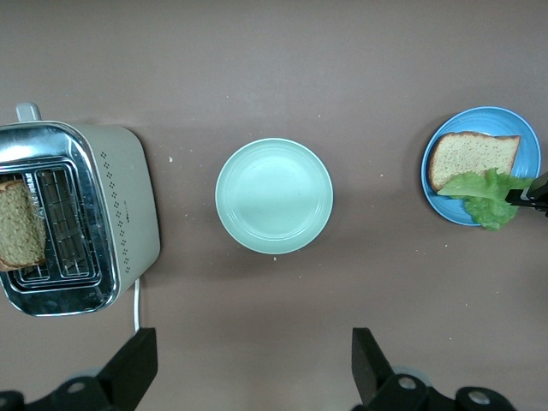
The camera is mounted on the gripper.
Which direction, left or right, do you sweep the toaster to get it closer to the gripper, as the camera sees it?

right

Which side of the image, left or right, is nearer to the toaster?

left

